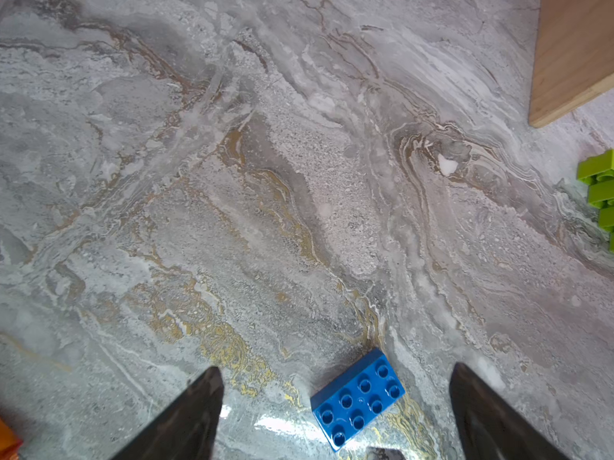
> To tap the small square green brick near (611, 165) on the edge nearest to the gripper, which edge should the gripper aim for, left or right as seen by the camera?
Left.
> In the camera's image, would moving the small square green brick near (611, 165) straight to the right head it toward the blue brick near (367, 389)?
No.
